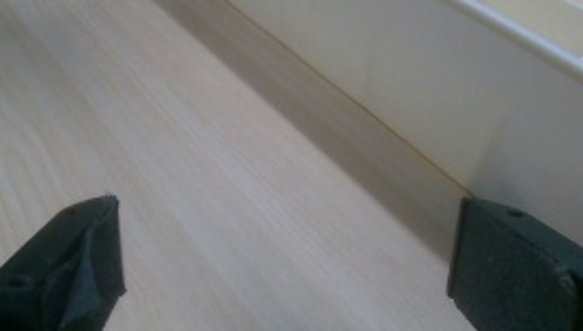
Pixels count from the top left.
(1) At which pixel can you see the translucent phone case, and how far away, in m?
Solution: I don't see a translucent phone case.
(2) What is the true 3D distance from the point at (362, 239) to the point at (310, 18)?
Solution: roughly 0.099 m
(3) Do you have the box wall in sight? Write 1 for yes and 0 for no.
Solution: 1
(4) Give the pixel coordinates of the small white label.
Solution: This image doesn't seem to have a small white label in it.
(5) Depth to the point at (569, 104), please.
Solution: roughly 0.132 m
